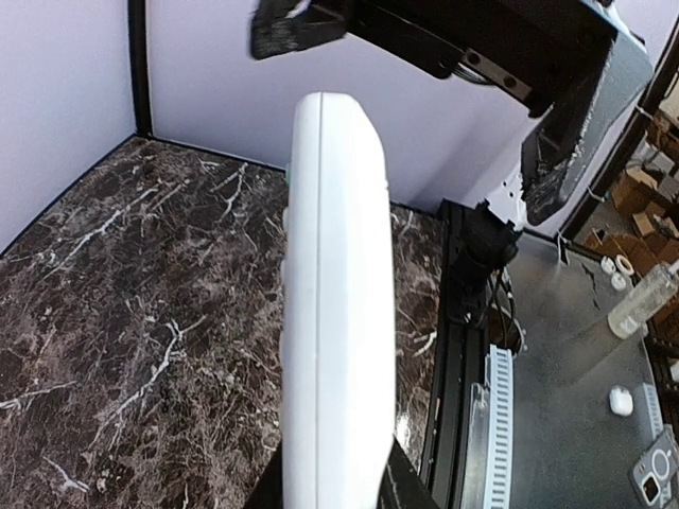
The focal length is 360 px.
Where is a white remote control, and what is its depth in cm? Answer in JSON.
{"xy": [337, 349], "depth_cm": 6.1}
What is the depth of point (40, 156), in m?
0.503
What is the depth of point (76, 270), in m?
0.459
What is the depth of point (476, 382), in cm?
45.4
